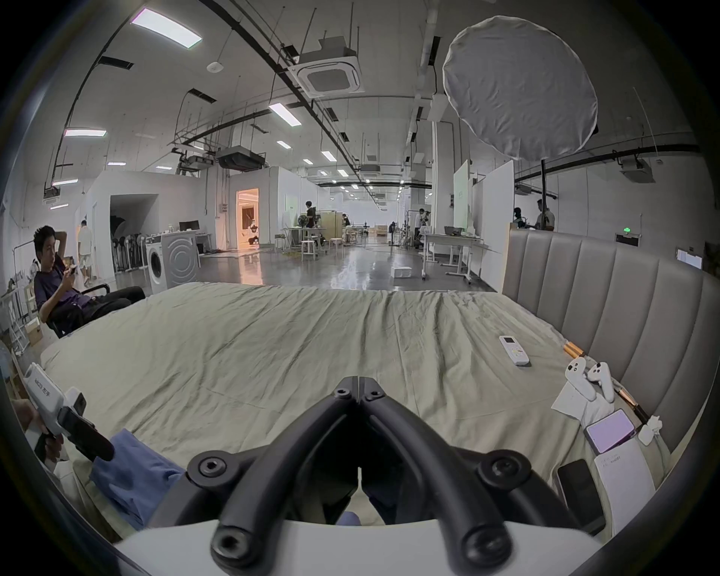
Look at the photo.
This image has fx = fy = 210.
Q1. what's the real distance the spot at <386, 158> to the spot at <355, 146>
A: 1890 mm
B: 1255 mm
A1. B: 1255 mm

Q2. Which is the closer of the two, the spot at <179, 260> or the spot at <252, 380>?
A: the spot at <179, 260>
B: the spot at <252, 380>
A2. B: the spot at <252, 380>

Q3. Tell me if the spot at <355, 146> is farther away than the spot at <264, 332>.
A: Yes
B: No
A3. A: Yes

Q4. Can you tell me whether the spot at <386, 158> or the spot at <205, 335> is closer to the camera?
A: the spot at <205, 335>
B: the spot at <386, 158>
A4. A: the spot at <205, 335>

Q5. How far is the spot at <330, 291> from where the picture was taken?
A: 1002 mm
B: 313 mm
C: 560 mm
A5. A: 1002 mm

